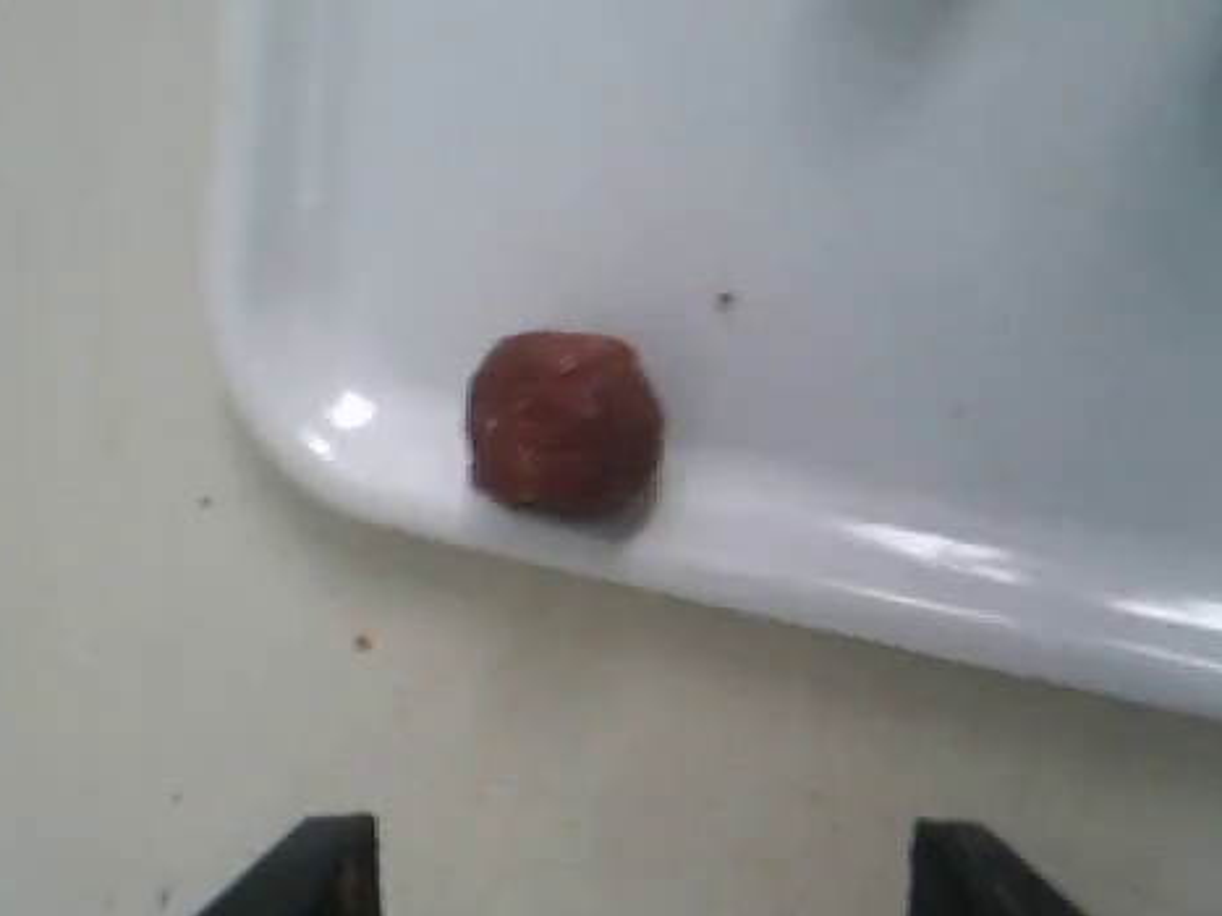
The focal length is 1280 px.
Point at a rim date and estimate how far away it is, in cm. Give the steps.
Pixel: (561, 422)
Edges: (467, 407), (662, 444)
Size in pixels = √((662 - 467)² + (444 - 407)²) = 198 px
Physical size ≈ 2.7 cm
Depth = focal length · physical size / size in pixels = 1280 · 2.7 / 198 = 17.5 cm
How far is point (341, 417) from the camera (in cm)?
20.0
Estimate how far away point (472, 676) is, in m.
0.21
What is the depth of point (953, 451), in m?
0.18
